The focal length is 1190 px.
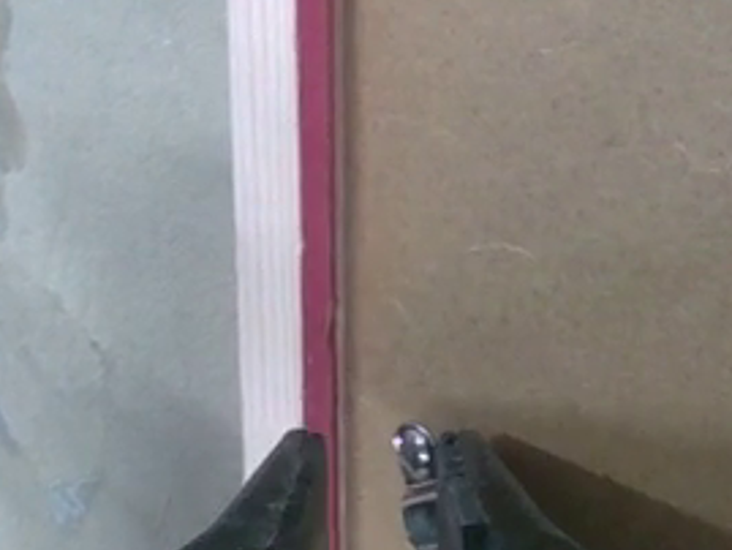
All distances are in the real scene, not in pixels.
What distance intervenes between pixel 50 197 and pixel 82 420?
0.047 meters

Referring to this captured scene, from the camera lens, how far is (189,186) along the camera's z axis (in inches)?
8.04

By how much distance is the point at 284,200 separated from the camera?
0.158 m

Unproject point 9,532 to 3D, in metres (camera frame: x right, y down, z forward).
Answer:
(-0.087, 0.063, 0.288)

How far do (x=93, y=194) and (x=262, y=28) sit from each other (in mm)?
84

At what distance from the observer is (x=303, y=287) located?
6.30 inches

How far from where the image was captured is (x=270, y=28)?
15.4 cm

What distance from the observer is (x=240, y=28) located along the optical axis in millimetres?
159

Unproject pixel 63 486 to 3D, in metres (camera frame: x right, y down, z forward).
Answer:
(-0.067, 0.047, 0.262)

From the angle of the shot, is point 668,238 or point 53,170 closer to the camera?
point 668,238

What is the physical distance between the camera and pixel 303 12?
150 millimetres

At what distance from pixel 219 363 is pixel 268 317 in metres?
0.044

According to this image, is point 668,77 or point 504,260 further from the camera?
point 504,260

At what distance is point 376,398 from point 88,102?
0.093 m

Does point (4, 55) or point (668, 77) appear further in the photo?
point (4, 55)

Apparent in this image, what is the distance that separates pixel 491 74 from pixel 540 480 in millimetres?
50

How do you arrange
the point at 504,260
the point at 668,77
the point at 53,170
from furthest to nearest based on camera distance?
1. the point at 53,170
2. the point at 504,260
3. the point at 668,77

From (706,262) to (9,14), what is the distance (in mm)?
164

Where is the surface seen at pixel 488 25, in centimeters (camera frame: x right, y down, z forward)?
(1.4, -2.9, 13.8)

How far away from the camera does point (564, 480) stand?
14.3 centimetres

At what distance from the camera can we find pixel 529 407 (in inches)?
5.70

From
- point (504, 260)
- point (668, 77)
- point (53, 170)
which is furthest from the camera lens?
point (53, 170)

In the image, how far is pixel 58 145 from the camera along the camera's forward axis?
23.4cm
